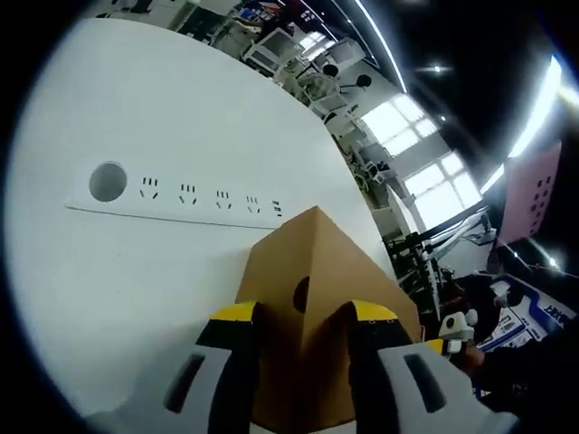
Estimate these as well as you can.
> Who's farther from the camera here, pixel [285, 304] or pixel [439, 137]?
pixel [439, 137]
> For this photo, is pixel [334, 131] or pixel [235, 188] closer to the camera?
pixel [235, 188]
> Pixel [365, 63] is how far from the camera in m?
roughly 4.65 m
